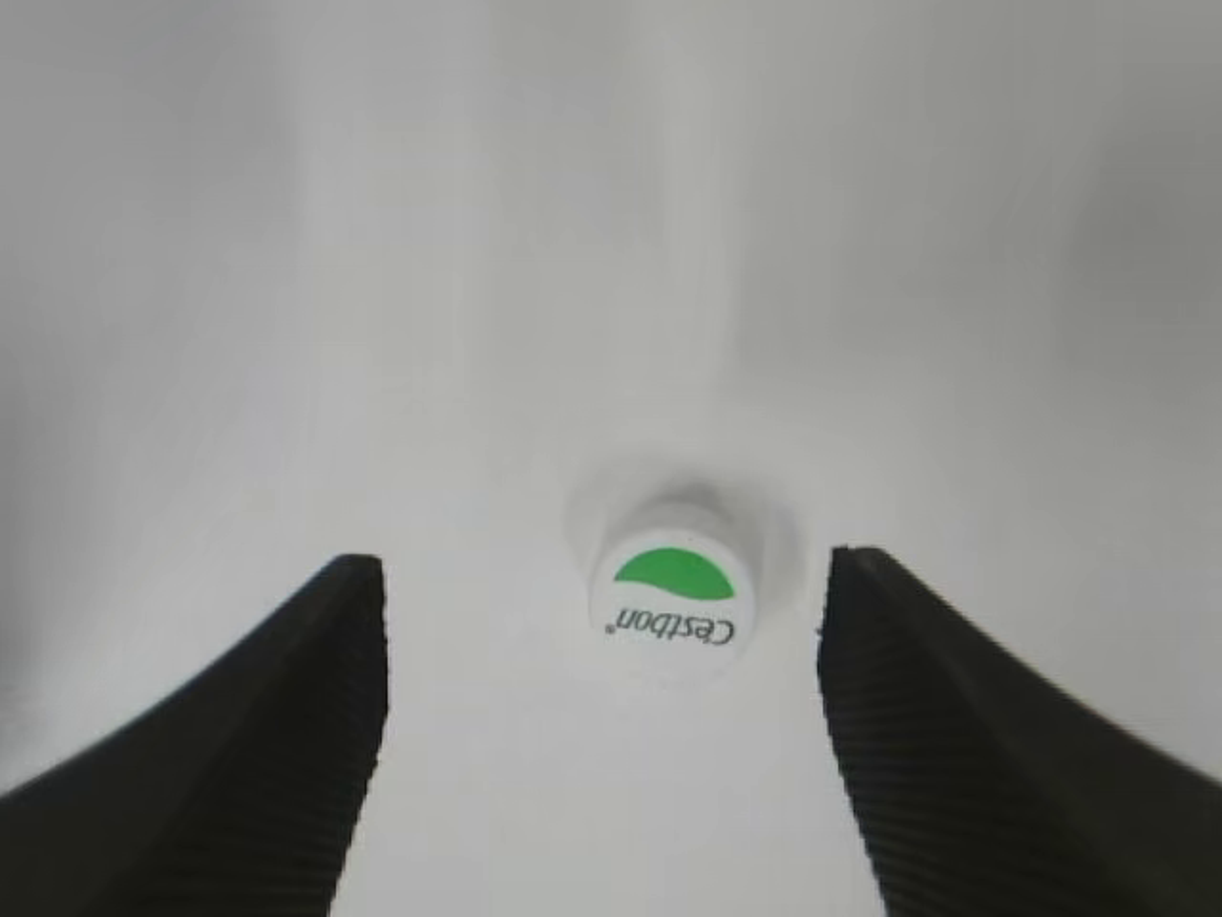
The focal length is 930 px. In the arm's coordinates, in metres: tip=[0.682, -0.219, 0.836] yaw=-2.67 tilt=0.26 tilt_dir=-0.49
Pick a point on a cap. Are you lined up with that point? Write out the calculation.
Cap: at (676, 585)
Going straight down, the gripper lands at: (639, 517)
Error right in the image ≈ 0.008 m
Error up in the image ≈ -0.012 m
Image right, in the arm's axes = (cos(yaw), sin(yaw)) = (cos(-2.67), sin(-2.67)) = (-0.891, -0.454)
Image up, in the arm's axes = (-sin(yaw), cos(yaw)) = (0.454, -0.891)
Move = error right × image right + error up × image up = 0.008 × (-0.891, -0.454) + (-0.012) × (0.454, -0.891) = (-0.013, 0.007) m
New position = tip + move = (0.682, -0.219) + (-0.013, 0.007) = (0.669, -0.212) m
Length of the move = √((-0.013)² + 0.007²) = 0.015 m
Lined up (within 0.02 m)? 0.015 < 0.02, so yes
